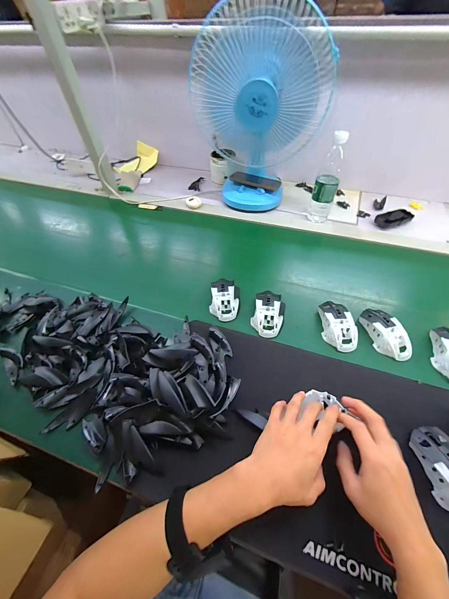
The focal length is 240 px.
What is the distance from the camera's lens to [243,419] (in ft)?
1.38

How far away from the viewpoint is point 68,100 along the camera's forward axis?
27.01 inches

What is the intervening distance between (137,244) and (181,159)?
0.56 metres

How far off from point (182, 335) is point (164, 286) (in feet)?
2.68

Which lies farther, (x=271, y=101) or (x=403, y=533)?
(x=271, y=101)

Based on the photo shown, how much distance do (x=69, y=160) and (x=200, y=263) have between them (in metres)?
0.70

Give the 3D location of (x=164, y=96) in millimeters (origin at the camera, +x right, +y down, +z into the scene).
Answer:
(-262, -884, 1062)

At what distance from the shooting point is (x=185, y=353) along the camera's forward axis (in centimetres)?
42.9

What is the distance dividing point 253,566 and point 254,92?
2.983ft

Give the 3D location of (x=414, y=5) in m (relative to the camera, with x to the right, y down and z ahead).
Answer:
(0.831, -1.282, 1.066)

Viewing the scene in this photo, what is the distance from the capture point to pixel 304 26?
0.47 meters

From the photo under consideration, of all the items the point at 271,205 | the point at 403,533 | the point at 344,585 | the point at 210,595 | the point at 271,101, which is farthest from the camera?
the point at 271,205

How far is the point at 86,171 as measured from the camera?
1.01 m

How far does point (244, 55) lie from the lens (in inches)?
20.32

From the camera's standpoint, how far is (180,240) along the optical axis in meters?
1.21

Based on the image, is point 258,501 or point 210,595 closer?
point 258,501

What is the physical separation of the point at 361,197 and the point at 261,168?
14.08 inches

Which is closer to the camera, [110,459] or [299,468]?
[299,468]

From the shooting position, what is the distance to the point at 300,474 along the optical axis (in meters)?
0.29

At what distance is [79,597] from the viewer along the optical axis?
0.23 metres

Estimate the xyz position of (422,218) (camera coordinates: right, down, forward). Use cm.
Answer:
(58.9, -24.2, 72.6)

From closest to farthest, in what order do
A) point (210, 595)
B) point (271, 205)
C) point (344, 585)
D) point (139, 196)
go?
point (344, 585)
point (210, 595)
point (271, 205)
point (139, 196)

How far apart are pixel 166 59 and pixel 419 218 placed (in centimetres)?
108.4
